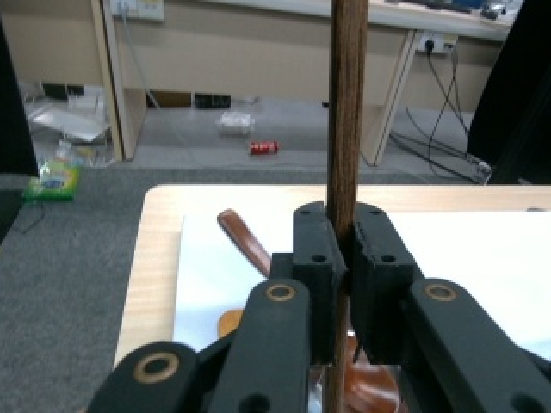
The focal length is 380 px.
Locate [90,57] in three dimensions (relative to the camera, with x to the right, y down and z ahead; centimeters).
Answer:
(-68.1, -55.1, 143.2)

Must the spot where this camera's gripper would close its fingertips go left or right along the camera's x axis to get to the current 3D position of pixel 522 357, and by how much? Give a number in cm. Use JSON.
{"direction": "right", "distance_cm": 1.7}

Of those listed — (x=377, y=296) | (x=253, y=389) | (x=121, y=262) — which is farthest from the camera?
(x=121, y=262)

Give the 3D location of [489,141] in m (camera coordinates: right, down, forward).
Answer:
(0.958, -0.288, 1.589)

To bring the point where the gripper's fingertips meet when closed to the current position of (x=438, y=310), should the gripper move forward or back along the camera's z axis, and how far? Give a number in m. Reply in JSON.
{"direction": "back", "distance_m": 0.048}

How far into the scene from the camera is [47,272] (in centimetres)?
115.4

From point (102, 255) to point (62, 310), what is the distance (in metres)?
0.217

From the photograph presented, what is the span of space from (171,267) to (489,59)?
181.7 cm

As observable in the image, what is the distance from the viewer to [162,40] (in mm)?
1423

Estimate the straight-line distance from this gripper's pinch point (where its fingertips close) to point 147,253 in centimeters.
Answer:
31.1

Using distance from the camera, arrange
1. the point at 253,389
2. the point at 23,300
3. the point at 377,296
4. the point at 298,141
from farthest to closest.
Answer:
the point at 298,141, the point at 23,300, the point at 377,296, the point at 253,389

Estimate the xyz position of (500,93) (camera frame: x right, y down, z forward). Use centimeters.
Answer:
(93.1, -46.7, 146.7)

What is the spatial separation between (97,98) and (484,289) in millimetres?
2050

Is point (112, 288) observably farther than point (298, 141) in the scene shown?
No

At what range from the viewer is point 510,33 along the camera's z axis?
134.0 cm

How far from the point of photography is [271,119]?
2.260 metres

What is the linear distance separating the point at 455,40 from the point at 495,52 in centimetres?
23.3

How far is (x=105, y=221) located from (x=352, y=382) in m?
1.293

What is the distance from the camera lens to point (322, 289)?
0.257 feet

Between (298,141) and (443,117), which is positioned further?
(443,117)

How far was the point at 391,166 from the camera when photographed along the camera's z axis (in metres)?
1.962

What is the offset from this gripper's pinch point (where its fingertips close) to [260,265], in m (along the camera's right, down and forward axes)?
(-0.029, 0.035, 0.156)

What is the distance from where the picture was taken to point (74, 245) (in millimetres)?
1253

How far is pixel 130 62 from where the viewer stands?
1463 millimetres

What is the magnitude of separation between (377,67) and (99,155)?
1278mm

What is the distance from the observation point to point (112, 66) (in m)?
1.449

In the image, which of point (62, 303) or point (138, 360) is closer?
point (138, 360)
